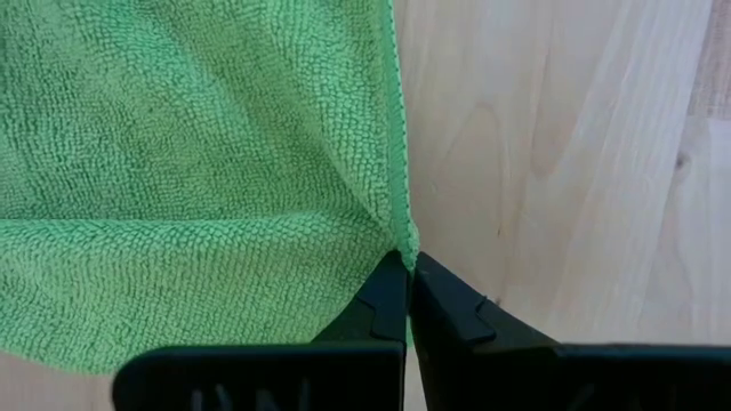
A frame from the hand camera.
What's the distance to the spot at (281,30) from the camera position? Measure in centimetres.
Depth: 11.1cm.
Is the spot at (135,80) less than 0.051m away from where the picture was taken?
no
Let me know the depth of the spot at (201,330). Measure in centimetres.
The depth is 12.5cm.
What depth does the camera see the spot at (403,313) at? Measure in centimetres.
The spot at (403,313) sits about 7.0cm away.
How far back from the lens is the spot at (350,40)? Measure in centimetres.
Roughly 11.4cm.
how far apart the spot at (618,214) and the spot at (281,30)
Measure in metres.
It comes to 0.123m.
